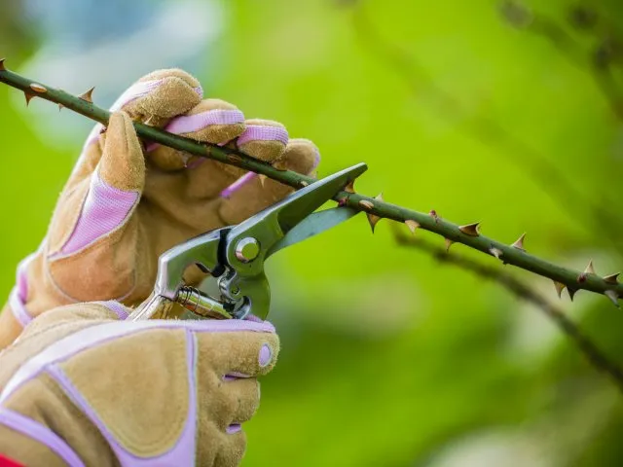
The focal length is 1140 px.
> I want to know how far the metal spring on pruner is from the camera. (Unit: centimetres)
50.5
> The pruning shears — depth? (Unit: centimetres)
51.7
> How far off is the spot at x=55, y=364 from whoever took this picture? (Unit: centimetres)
46.2
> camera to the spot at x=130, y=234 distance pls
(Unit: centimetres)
60.2
